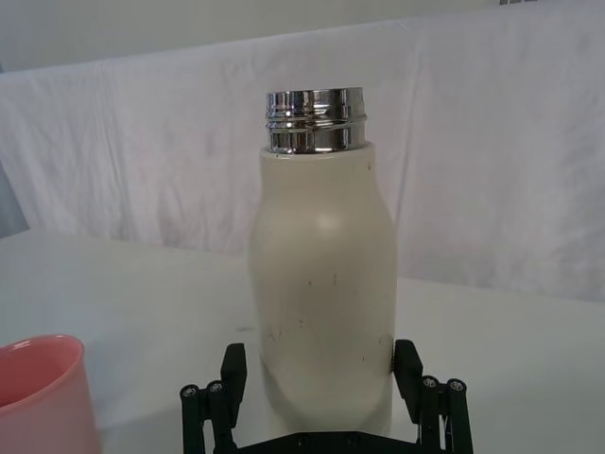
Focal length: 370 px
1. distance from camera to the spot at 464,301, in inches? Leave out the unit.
16.2
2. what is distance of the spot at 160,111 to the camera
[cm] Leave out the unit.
60.6
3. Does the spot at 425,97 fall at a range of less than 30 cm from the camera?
no
